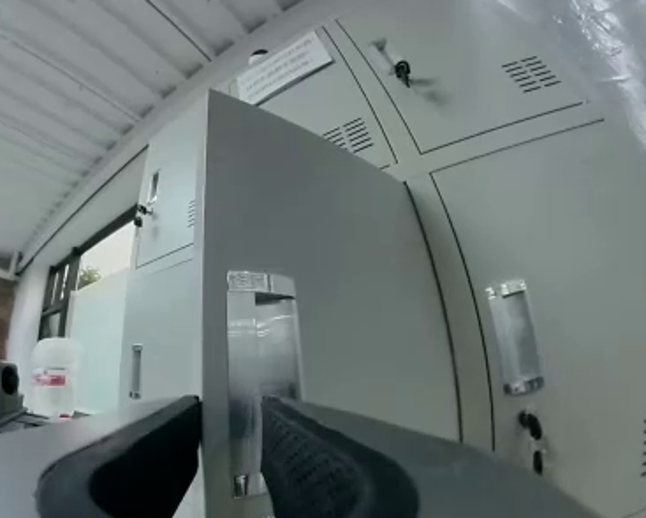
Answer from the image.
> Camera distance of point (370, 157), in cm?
36.7 centimeters
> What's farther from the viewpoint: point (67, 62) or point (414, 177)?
Point (67, 62)
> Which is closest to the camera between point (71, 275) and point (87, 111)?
Point (87, 111)
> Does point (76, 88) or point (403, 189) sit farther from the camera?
Point (76, 88)
